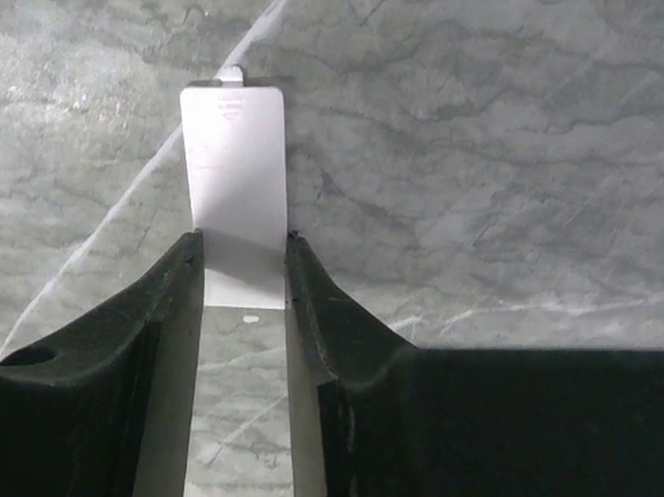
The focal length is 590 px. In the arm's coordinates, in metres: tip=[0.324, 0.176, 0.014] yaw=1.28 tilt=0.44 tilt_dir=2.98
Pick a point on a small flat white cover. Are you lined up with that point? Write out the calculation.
Small flat white cover: pixel (233, 156)
Spot straight below the gripper: (245, 241)
Offset right in the picture ≈ -0.002 m
Offset up in the picture ≈ 0.023 m
Picture right, in the arm's axes = (cos(yaw), sin(yaw)) = (cos(1.28), sin(1.28)) = (0.287, 0.958)
Picture up, in the arm's axes = (-sin(yaw), cos(yaw)) = (-0.958, 0.287)
Move = offset right * picture right + offset up * picture up = -0.002 * (0.287, 0.958) + 0.023 * (-0.958, 0.287) = (-0.023, 0.005) m
New position = tip + move = (0.324, 0.176) + (-0.023, 0.005) = (0.301, 0.181) m
Distance to move = sqrt((-0.023)^2 + 0.005^2) = 0.024 m
Lined up (within 0.02 m)? 0.024 >= 0.02, so no
